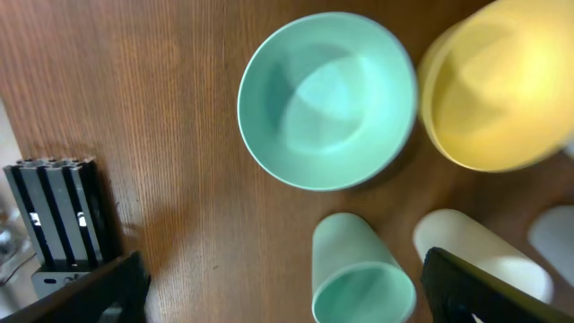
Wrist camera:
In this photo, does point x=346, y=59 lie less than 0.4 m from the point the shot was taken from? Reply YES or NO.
YES.
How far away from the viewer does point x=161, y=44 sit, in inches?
8.7 in.
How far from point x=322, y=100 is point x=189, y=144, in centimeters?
11.9 cm.
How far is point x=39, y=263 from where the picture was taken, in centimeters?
27.6 cm.
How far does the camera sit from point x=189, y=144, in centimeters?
25.2 cm.
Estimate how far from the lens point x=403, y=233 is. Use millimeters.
295 mm.
